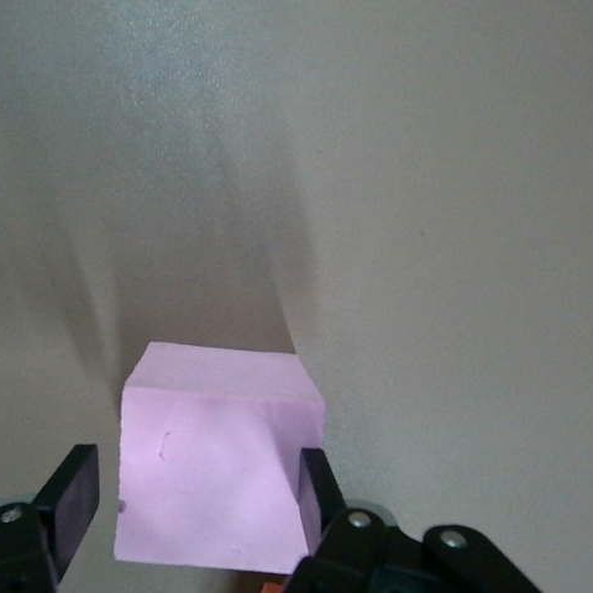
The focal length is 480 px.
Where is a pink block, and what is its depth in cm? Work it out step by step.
Pixel: (219, 420)
Edge pixels: (121, 449), (298, 464)
Apparent size = √((298 - 121)² + (464 - 449)²) = 178 px
True size ≈ 5.5 cm
Distance = focal length · true size / apparent size = 480 · 5.5 / 178 = 14.8 cm
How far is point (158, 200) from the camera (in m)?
0.195
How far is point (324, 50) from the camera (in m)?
0.188
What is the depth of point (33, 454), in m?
0.210
